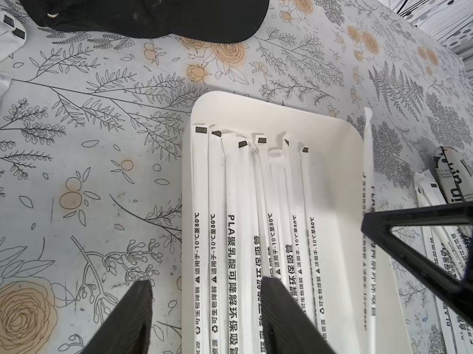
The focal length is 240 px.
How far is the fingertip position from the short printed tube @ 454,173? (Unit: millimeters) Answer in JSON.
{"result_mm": 420}

